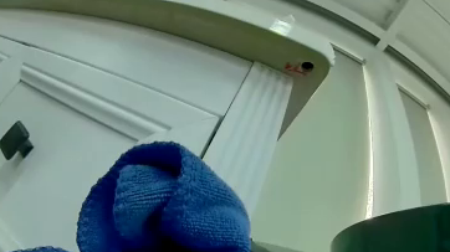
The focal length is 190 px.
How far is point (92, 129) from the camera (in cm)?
14.5
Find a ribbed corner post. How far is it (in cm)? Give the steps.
Position in the image: (252, 123)
Opposite edges: (217, 127), (275, 147)
Apparent size = √((275 − 217)² + (147 − 127)²) = 61 px
Real size ≈ 5.3 cm
Distance from the camera = focal length × real size ÷ apparent size = 190 × 5.3 ÷ 61 = 16.5 cm
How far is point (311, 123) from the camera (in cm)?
113.5
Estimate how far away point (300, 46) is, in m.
0.18
